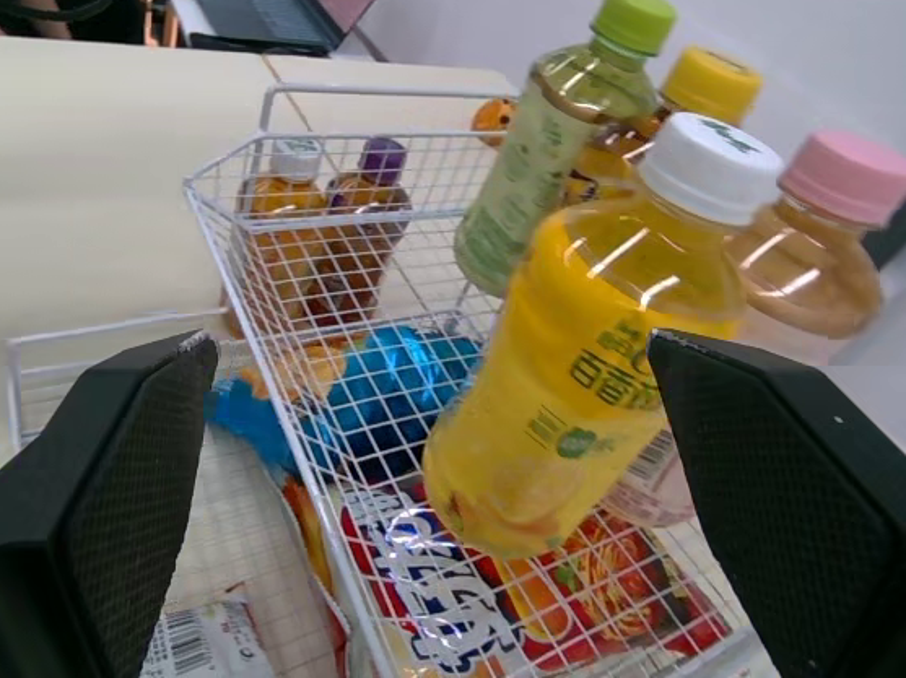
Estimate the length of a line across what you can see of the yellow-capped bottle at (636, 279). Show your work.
Real size: about 15.2 cm
Edge pixels: (447, 527), (748, 135)
Apparent size = sqrt((748 - 447)^2 + (527 - 135)^2) = 494 px
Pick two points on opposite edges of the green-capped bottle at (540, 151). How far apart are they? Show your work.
Real size: about 14.8 cm
Edge pixels: (455, 255), (663, 1)
Apparent size = sqrt((663 - 455)^2 + (255 - 1)^2) = 328 px
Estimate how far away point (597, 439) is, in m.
0.177
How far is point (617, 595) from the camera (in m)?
0.261
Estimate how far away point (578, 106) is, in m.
0.260
